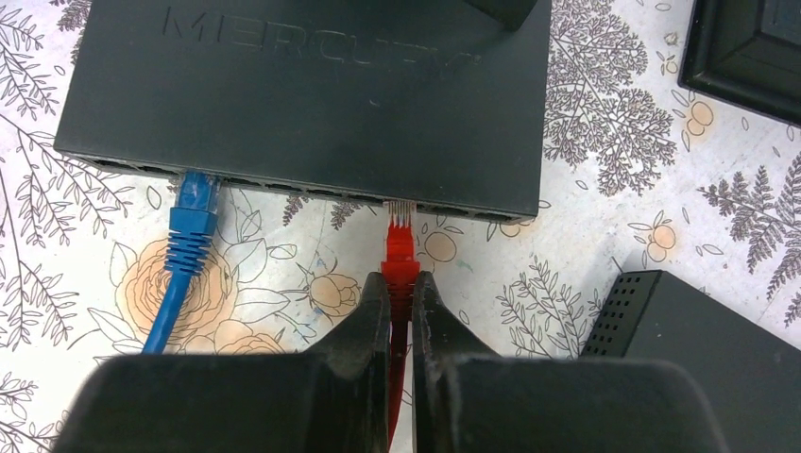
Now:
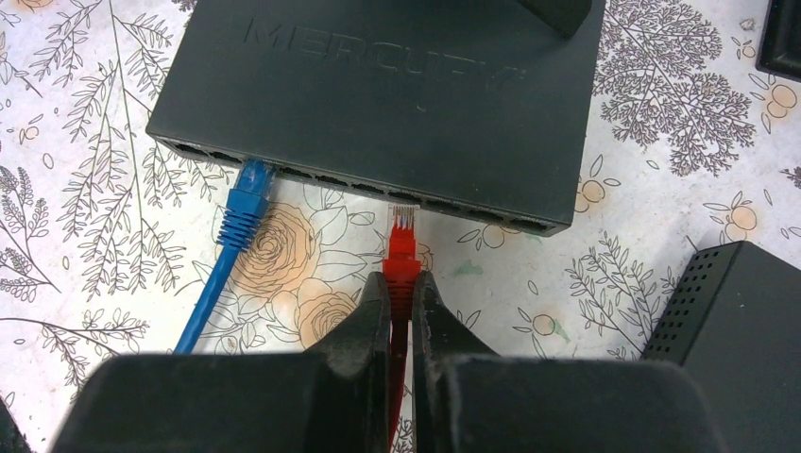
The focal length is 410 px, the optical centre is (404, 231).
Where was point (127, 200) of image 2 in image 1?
[1, 239]
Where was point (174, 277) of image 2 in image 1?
[66, 328]
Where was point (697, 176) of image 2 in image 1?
[623, 195]
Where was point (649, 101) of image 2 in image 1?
[579, 118]
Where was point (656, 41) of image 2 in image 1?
[586, 53]
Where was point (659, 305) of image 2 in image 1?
[586, 328]
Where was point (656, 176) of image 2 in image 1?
[585, 196]
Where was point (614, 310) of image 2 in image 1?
[543, 335]
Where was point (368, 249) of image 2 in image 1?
[291, 285]
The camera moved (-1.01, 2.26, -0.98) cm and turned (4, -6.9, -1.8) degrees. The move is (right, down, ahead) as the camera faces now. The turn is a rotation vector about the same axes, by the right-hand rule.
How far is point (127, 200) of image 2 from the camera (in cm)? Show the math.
In image 1: (1, 239)
Lens distortion: small
Corrected for the turn = (1, 239) rotated by (-4, 6.9, 1.8) degrees = (87, 255)
Parallax in y = 255 − 200 = 55 px
Pixels from centre = 255 − 231 = 24 px
Depth = (focal length × move down − pixels from centre × move ahead) ÷ parallax = (410 × 2.26 − 24 × (-0.98)) ÷ 55 = (926.6 − (-23.52)) ÷ 55 = 950.12 ÷ 55 = 17.3 cm
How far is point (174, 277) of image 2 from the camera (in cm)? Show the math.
In image 1: (66, 328)
Lens distortion: small
Corrected for the turn = (66, 328) rotated by (-4, 6.9, 1.8) degrees = (134, 340)
Parallax in y = 340 − 277 = 63 px
Pixels from centre = 340 − 231 = 109 px
Depth = (focal length × move down − pixels from centre × move ahead) ÷ parallax = (410 × 2.26 − 109 × (-0.98)) ÷ 63 = (926.6 − (-106.82)) ÷ 63 = 1033.42 ÷ 63 = 16.4 cm
